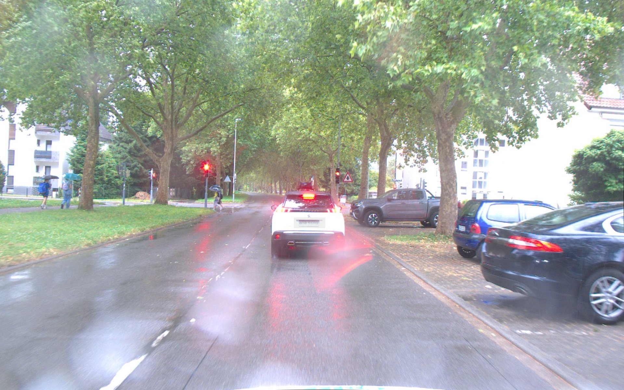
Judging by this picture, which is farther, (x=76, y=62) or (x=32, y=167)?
(x=32, y=167)

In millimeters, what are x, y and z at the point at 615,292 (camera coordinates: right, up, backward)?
(3656, -1175, -6422)

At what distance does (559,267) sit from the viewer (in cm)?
646

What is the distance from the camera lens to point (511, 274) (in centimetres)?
669

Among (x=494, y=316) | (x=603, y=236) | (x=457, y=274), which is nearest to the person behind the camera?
(x=603, y=236)

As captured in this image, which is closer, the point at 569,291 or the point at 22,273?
the point at 569,291

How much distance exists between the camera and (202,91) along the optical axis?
117ft

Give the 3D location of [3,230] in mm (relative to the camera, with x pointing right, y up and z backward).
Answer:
(-8583, -1001, -14358)

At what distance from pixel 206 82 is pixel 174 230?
56.9ft

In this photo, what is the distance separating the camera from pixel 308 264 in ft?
38.3

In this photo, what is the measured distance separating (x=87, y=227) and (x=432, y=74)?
11.8 m

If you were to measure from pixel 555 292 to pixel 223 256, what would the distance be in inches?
310

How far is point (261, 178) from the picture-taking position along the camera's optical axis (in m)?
11.8

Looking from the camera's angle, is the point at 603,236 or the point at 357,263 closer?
the point at 603,236

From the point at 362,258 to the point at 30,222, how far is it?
1156 centimetres

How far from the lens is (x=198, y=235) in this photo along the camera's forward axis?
18.4 meters

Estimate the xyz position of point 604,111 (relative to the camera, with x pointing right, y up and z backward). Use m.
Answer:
(17.59, 4.66, -32.14)

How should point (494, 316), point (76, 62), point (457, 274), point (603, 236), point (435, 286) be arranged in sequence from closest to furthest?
point (603, 236) < point (494, 316) < point (435, 286) < point (457, 274) < point (76, 62)

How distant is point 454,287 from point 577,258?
8.62ft

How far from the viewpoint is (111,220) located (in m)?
20.5

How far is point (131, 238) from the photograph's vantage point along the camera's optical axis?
16.5m

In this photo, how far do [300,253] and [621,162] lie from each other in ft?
55.1

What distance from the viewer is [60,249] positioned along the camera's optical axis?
12.1 meters
